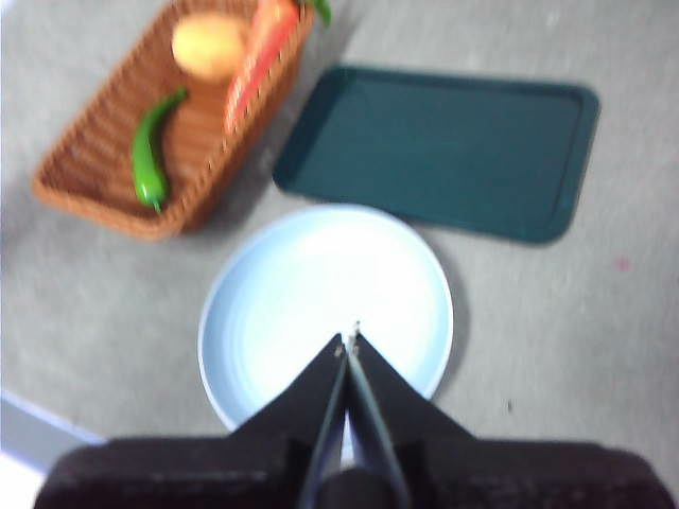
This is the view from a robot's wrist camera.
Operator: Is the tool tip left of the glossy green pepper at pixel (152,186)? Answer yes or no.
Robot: No.
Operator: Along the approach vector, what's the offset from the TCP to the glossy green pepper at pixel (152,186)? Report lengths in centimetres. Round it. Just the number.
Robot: 33
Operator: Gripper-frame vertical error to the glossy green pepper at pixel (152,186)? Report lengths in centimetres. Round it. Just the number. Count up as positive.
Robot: -3
